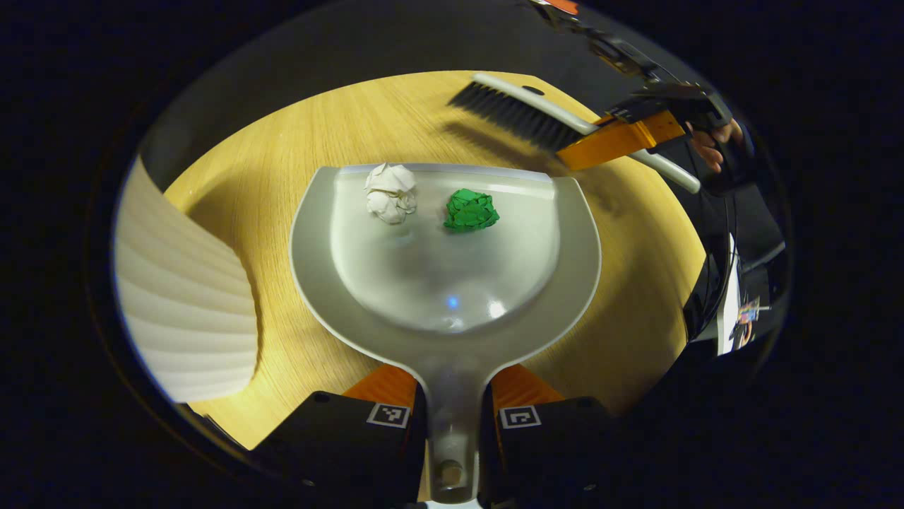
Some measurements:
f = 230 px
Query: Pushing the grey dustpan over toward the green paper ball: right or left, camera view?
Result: Right
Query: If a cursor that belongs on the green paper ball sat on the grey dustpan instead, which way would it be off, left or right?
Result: Left
